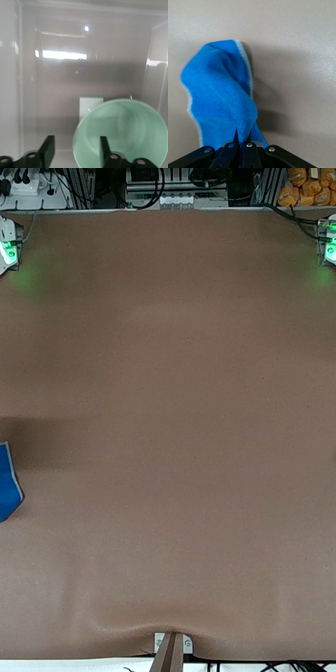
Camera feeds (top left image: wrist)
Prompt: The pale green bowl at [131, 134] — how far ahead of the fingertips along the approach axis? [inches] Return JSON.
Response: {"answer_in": 2.8}

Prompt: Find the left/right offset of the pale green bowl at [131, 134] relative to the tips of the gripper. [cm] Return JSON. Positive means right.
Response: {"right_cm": 8.2}

